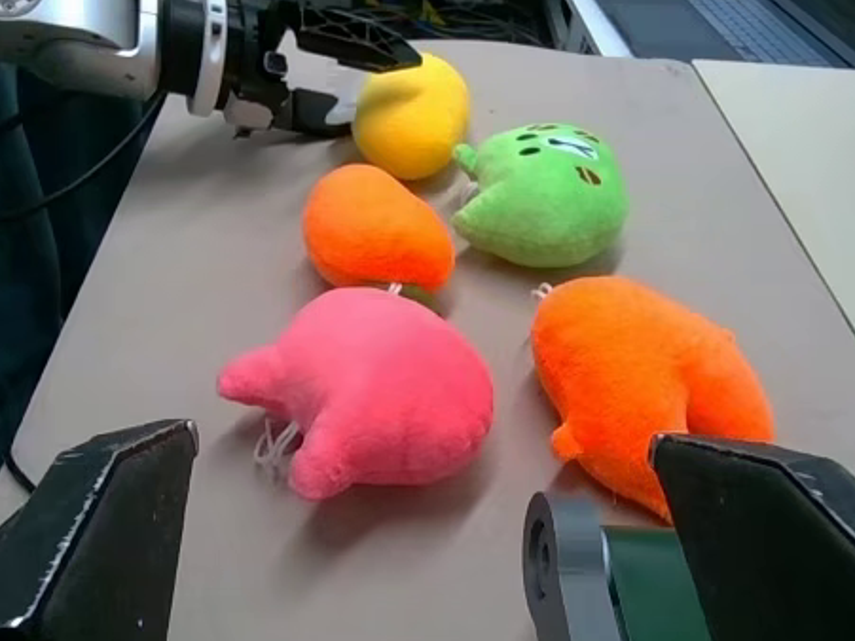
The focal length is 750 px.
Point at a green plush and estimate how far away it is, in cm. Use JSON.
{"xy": [548, 205], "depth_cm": 37.0}
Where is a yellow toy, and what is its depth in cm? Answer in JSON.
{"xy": [410, 120], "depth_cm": 40.9}
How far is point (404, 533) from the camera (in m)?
0.29
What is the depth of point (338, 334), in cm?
27.8
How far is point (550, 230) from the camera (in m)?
0.37
